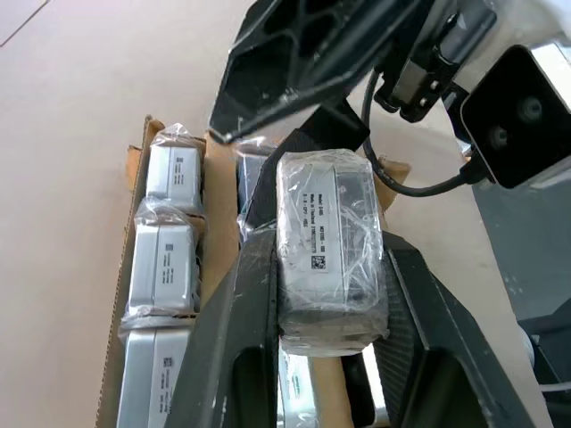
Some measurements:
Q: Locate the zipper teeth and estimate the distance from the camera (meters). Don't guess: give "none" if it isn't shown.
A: none
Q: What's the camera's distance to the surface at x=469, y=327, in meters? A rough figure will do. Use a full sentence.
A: The range from the camera to the surface at x=469, y=327 is 0.06 m.
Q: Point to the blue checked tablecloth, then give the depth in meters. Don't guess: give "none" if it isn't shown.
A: none
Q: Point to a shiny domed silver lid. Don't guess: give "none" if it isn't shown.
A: none
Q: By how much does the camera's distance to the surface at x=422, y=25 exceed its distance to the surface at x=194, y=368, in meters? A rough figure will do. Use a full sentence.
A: The distance from the camera to the surface at x=422, y=25 exceeds that to the surface at x=194, y=368 by 0.04 m.
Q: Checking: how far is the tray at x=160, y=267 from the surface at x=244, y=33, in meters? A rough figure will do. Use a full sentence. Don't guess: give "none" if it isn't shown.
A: The distance of the tray at x=160, y=267 from the surface at x=244, y=33 is about 0.11 m.
